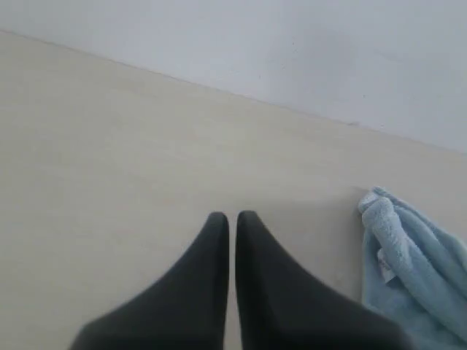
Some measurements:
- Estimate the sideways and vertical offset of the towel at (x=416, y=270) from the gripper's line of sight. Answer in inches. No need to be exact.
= 8 right, 7 down
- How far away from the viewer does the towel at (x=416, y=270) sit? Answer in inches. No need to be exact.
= 15
